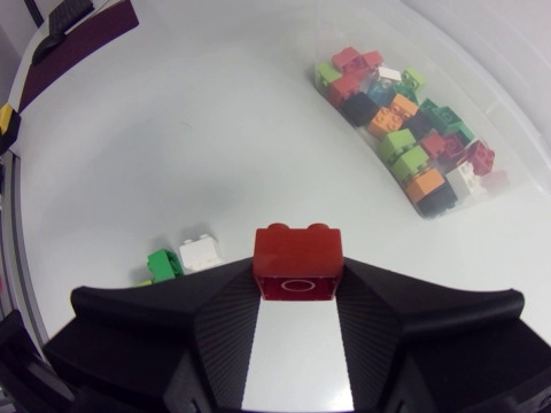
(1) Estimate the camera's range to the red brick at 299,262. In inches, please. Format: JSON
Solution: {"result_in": 3.5}
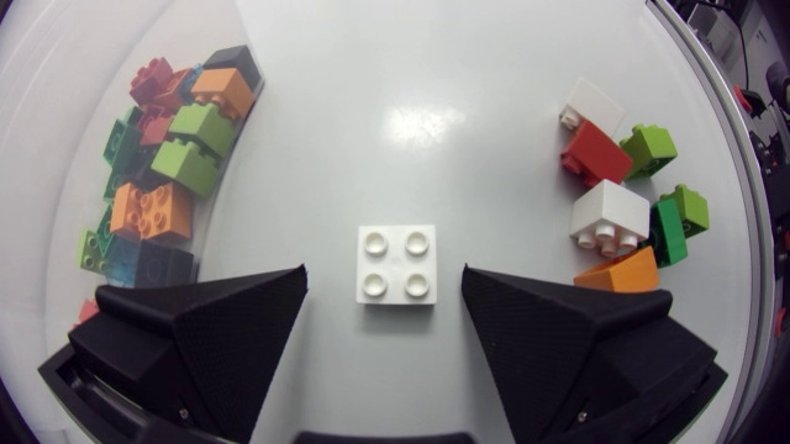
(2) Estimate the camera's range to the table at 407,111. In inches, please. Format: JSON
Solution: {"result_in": 6.0}
